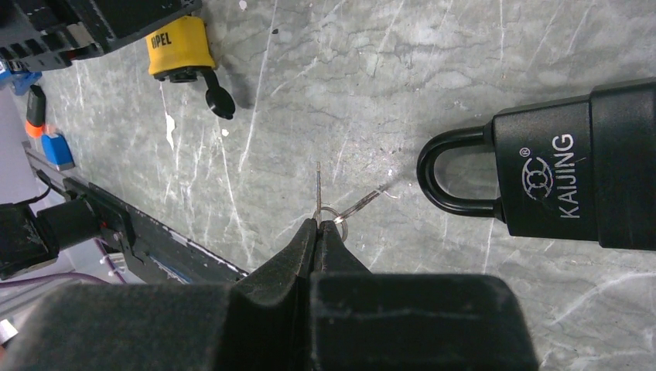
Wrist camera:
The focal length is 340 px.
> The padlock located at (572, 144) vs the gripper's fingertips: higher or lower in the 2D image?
The padlock located at (572, 144) is higher in the 2D image.
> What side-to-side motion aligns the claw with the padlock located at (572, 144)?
Close to 0.088m right.
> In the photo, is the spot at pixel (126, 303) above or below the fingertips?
In the photo, the spot at pixel (126, 303) is below the fingertips.
